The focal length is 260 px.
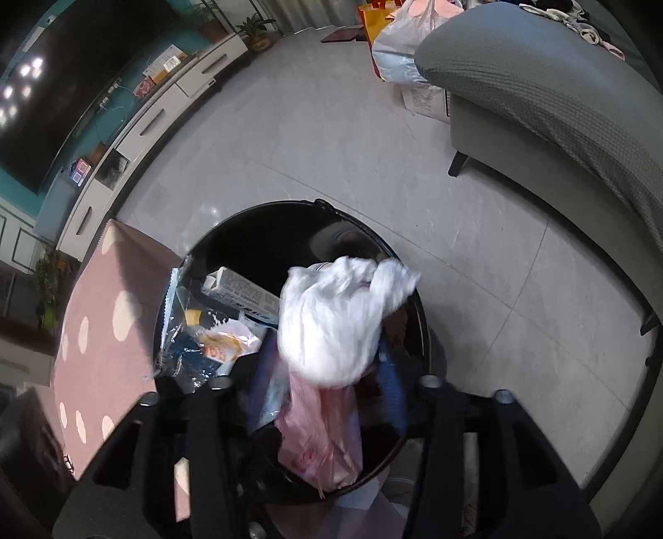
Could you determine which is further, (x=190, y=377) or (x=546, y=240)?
(x=546, y=240)

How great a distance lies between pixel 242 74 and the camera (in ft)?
4.696

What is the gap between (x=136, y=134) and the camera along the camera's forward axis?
1.164 metres

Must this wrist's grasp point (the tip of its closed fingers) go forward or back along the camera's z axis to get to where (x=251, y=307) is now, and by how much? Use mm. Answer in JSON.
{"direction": "forward", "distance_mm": 94}

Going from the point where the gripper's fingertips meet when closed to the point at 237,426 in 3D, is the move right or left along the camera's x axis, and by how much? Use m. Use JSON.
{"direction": "left", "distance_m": 0.030}

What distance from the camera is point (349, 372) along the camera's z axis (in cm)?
10.2

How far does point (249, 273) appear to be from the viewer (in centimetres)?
24.2

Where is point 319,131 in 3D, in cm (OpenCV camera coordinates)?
(-3.4, -51.0, 84.7)

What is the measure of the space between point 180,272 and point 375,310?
180 millimetres

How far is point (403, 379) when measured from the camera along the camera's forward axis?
0.082m

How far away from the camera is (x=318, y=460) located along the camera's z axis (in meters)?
0.114

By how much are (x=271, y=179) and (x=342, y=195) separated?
292mm

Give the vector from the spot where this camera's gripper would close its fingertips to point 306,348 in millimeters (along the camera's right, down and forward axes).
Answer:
(-11, -3, -26)

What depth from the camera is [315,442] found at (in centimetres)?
12.2

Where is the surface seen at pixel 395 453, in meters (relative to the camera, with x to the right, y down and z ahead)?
(0.035, 0.098, 0.107)

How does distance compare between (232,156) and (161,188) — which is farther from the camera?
(161,188)

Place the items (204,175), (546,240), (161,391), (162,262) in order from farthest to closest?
(204,175), (546,240), (162,262), (161,391)

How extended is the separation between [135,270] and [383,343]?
0.380 meters

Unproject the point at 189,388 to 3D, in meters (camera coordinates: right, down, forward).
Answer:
(-0.111, 0.095, 0.168)

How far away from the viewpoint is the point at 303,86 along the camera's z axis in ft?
3.392

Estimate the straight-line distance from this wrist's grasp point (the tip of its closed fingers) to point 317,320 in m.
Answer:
0.029

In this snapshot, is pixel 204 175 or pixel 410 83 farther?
pixel 204 175

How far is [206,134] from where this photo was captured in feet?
3.924

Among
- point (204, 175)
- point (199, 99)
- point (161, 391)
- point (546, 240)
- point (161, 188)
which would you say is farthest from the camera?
point (199, 99)

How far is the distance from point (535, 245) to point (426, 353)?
585 mm

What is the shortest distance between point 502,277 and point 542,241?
16.3 centimetres

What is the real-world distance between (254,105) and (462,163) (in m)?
1.109
